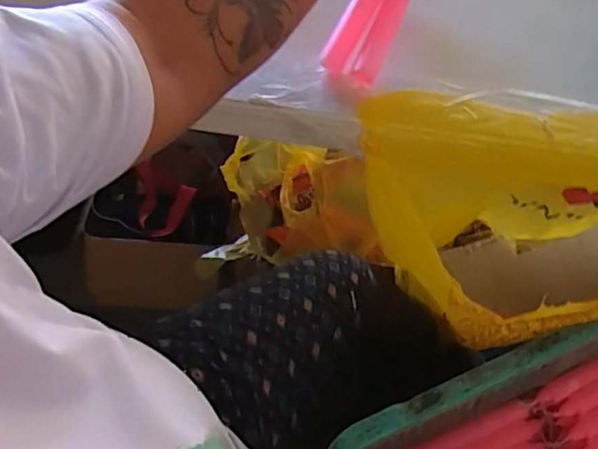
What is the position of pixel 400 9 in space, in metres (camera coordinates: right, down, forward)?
(0.091, -0.194, 0.465)

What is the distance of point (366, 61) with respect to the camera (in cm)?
45.1

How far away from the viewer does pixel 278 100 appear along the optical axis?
0.459 meters

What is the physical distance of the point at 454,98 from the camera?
1.490 ft

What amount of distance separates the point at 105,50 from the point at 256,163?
1.955ft

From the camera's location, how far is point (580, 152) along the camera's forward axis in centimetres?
42.7

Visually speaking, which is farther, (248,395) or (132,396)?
(248,395)

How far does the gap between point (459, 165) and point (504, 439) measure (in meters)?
0.341

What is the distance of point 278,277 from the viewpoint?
58.4 cm

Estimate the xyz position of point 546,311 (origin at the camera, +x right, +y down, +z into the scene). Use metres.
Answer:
(0.223, 0.078, 0.463)

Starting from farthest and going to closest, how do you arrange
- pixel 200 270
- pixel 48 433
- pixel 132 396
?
pixel 200 270
pixel 132 396
pixel 48 433

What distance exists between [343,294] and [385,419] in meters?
0.175

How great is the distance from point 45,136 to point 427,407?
1.166 ft

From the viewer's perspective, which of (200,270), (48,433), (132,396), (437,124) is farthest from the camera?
(200,270)

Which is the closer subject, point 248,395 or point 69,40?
point 69,40

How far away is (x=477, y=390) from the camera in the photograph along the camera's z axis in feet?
1.487

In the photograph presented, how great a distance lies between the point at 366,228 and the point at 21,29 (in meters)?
0.628

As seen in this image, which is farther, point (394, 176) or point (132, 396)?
point (394, 176)

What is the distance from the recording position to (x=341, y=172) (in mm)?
808

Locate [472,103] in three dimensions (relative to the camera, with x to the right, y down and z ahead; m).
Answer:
(0.153, -0.106, 0.450)

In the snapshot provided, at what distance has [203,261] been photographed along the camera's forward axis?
2.679 ft

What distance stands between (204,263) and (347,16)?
0.465 metres

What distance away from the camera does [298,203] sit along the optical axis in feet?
2.853
